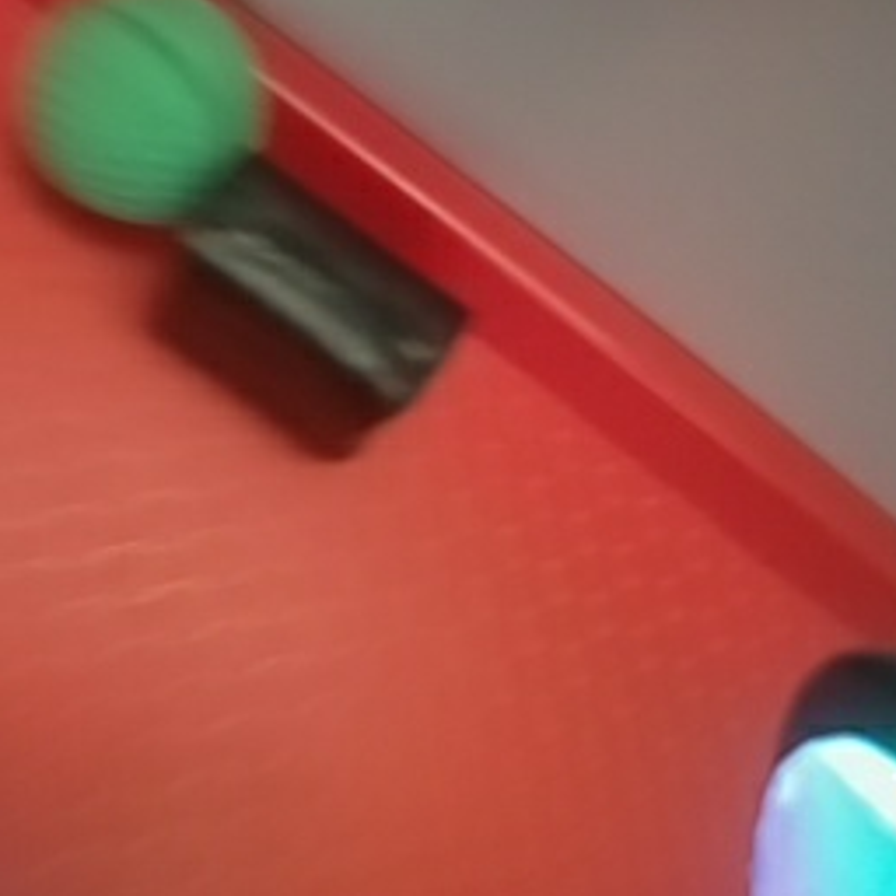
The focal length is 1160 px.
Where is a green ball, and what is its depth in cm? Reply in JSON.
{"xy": [145, 85], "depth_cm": 18.7}
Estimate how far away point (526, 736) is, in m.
0.21
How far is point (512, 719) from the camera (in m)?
0.21
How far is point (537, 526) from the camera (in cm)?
21.7
